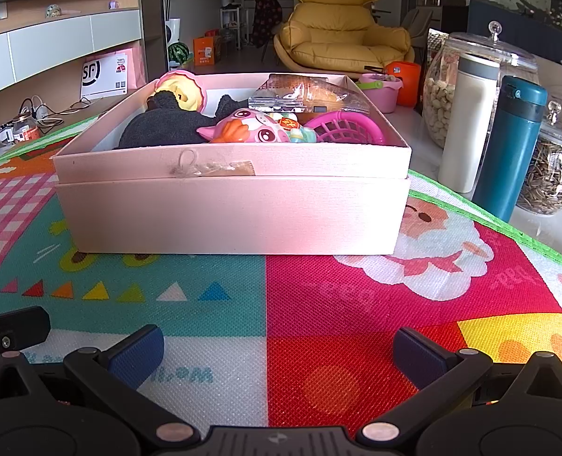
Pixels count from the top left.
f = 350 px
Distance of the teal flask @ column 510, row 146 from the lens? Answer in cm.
Approximately 35.3 centimetres.
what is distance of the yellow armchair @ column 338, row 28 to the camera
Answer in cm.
Roughly 192.6 centimetres from the viewpoint.
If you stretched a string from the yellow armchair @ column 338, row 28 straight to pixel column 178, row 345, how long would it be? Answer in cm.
About 224.9 centimetres.
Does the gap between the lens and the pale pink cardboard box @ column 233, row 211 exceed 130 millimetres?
yes
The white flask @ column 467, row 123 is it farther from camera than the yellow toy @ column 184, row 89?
yes
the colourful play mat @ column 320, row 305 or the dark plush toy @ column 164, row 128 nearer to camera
The colourful play mat is nearer the lens.
